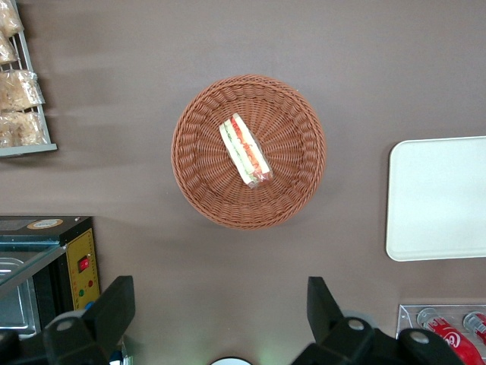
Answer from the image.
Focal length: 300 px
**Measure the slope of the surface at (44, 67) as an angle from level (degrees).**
about 0 deg

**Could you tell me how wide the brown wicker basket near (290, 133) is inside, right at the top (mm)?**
about 275 mm

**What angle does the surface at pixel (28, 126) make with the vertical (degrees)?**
about 81 deg

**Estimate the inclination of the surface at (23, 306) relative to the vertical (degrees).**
about 80 deg

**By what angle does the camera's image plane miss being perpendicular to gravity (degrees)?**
about 11 deg

